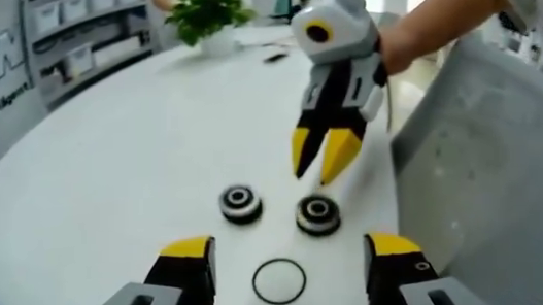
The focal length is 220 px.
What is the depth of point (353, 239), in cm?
18.3
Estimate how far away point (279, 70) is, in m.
0.608
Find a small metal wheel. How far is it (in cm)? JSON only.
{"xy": [241, 206], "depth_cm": 20.0}
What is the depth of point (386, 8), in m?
3.766
